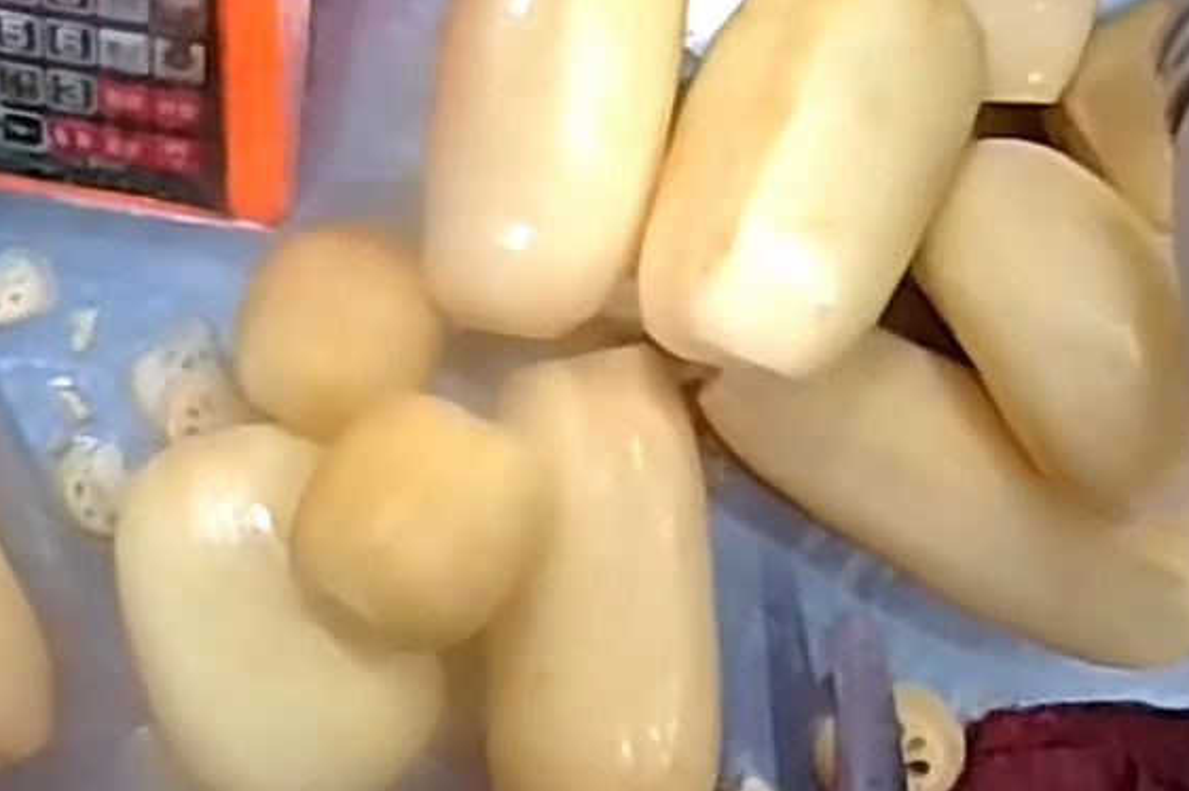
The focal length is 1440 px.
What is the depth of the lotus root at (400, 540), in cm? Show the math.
Endpoints: (416, 394), (416, 655)
Real size ~ 7.6 cm
Size in pixels = 655 - 394 = 261 px
Distance = focal length * real size / size in pixels = 1440 * 7.6 / 261 = 41.9 cm
